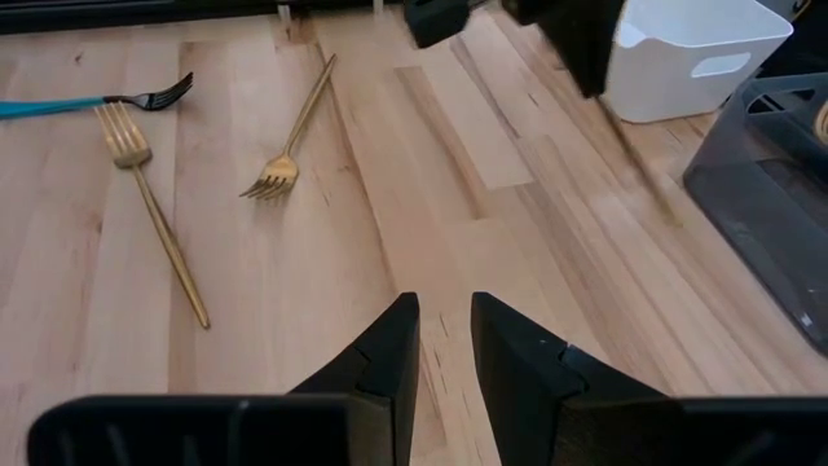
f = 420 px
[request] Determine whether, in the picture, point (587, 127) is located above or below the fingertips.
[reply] above
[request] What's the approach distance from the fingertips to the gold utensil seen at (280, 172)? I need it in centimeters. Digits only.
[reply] 22.2
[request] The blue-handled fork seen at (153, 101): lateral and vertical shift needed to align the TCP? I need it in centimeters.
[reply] left: 23.5 and up: 3.7
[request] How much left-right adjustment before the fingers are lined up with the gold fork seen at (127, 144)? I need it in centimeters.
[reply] left: 23.3
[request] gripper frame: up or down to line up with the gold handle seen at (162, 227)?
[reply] down
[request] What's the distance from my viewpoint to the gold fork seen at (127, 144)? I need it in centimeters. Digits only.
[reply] 32.5
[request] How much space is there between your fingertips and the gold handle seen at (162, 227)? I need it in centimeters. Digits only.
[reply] 25.3
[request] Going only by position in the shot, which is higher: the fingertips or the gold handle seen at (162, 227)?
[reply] the gold handle seen at (162, 227)
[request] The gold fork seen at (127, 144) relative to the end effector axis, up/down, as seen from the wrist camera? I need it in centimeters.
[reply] up: 0.8
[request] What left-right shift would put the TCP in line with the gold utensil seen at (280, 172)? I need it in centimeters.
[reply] left: 11.2
